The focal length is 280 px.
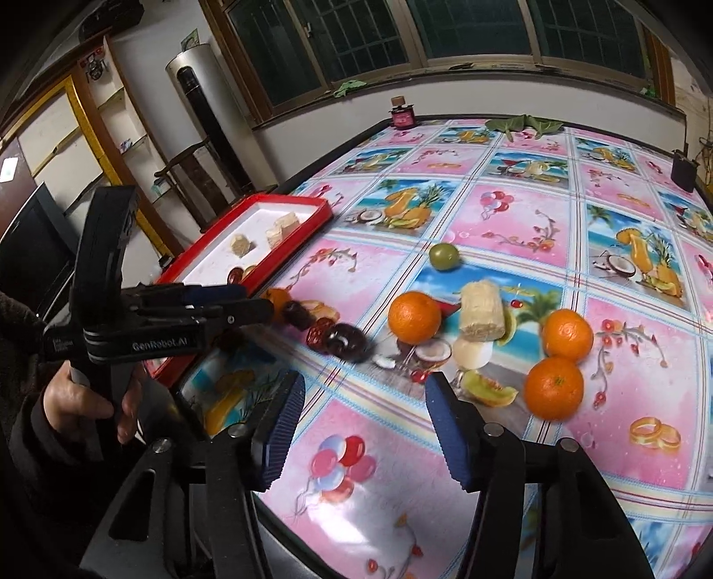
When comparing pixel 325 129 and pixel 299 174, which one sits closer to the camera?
pixel 299 174

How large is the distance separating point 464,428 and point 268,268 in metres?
0.264

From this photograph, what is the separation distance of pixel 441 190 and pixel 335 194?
0.171 m

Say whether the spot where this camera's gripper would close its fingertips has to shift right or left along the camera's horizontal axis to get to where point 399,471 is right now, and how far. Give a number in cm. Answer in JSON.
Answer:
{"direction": "right", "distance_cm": 1.9}

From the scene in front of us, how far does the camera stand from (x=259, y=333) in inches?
9.76

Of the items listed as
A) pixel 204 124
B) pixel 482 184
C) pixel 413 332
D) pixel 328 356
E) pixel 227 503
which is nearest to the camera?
pixel 227 503

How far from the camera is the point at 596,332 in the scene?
143 millimetres

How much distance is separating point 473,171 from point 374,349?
29.7 cm

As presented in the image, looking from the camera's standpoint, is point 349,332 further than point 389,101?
No

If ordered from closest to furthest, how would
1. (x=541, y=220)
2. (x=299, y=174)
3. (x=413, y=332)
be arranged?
(x=413, y=332)
(x=541, y=220)
(x=299, y=174)

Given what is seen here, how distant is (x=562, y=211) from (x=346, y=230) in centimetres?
25.5

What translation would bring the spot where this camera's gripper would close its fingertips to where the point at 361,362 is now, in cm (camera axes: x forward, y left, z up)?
(6.5, 0.3, -0.3)

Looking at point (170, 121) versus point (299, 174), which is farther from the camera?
point (170, 121)

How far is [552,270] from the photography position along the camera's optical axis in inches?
7.42

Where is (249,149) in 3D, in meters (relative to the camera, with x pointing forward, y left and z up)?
(1.664, 0.848, 1.162)

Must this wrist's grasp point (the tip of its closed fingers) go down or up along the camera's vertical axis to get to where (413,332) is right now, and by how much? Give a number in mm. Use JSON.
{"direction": "up", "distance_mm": 21}

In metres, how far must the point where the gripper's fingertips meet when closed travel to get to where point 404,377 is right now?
0.054

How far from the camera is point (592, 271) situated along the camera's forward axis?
17.3 centimetres

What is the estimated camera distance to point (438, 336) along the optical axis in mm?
188

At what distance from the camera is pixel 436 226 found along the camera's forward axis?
0.272 m

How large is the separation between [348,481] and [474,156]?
45.3 cm

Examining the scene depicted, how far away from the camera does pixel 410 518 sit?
11.4 cm

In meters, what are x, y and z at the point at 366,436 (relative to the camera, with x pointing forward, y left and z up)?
(0.156, -0.001, -0.080)

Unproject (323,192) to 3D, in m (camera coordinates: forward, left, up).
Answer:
(0.427, 0.067, 0.190)

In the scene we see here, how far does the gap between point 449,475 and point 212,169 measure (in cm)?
205.4

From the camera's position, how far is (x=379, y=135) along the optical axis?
1.961 feet

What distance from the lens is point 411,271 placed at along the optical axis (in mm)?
240
